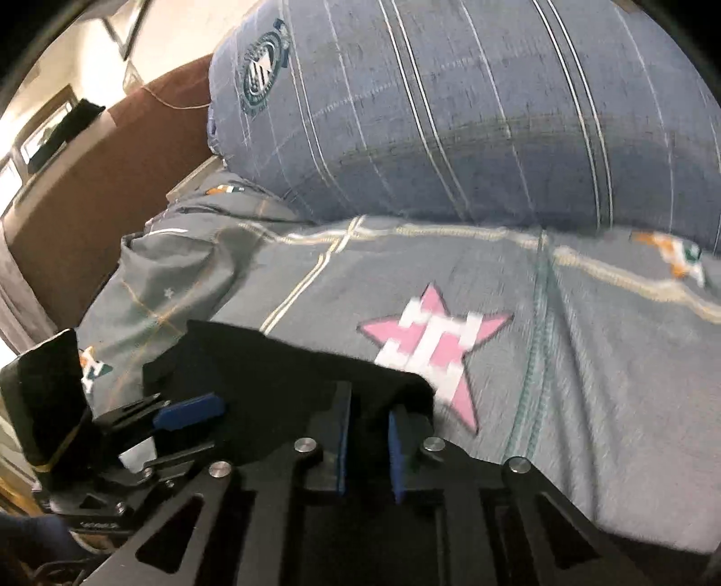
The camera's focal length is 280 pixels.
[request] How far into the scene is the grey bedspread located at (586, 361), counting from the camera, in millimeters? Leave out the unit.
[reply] 109
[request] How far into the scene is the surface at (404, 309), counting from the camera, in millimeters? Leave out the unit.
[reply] 197
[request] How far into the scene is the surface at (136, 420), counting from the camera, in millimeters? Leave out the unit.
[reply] 144
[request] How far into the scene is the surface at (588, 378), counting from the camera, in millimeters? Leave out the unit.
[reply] 104
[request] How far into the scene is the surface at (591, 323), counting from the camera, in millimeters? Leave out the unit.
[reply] 121
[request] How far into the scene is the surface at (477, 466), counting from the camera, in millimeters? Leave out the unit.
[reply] 67
